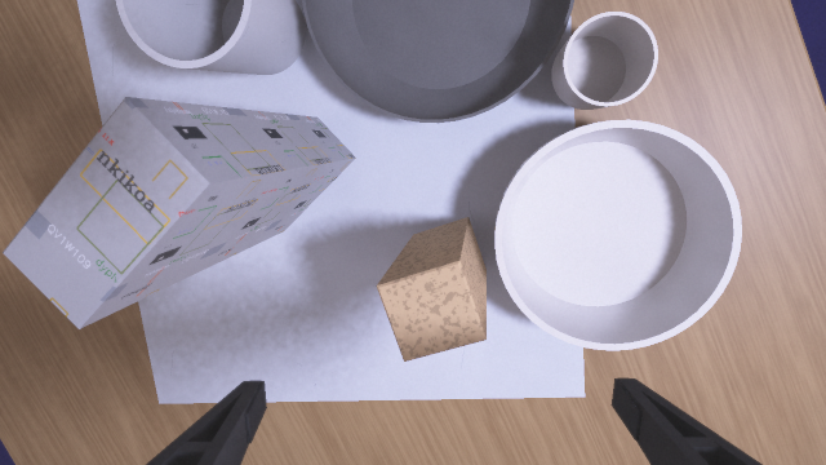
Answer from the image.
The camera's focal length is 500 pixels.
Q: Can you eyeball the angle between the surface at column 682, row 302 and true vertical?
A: Approx. 5°
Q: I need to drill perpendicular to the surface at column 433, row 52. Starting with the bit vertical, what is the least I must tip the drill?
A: Approx. 0°
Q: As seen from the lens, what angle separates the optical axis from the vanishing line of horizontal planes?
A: Approx. 76°
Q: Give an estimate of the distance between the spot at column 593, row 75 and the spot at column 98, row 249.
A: Approx. 22.3 centimeters
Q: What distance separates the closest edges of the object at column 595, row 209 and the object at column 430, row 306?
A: Approx. 0.9 centimeters
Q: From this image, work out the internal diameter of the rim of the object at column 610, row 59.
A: Approx. 3.5 centimeters
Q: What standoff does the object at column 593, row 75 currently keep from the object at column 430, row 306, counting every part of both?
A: Approx. 7.6 centimeters
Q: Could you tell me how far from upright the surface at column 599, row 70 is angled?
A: Approx. 90°
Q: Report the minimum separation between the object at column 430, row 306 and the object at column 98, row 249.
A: Approx. 5.2 centimeters
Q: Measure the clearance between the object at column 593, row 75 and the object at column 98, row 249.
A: Approx. 10.9 centimeters
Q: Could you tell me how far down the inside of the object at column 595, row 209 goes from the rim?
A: Approx. 3.4 centimeters
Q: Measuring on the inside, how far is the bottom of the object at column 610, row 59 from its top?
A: Approx. 4.1 centimeters
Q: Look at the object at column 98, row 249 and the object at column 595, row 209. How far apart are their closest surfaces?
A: Approx. 8.0 centimeters
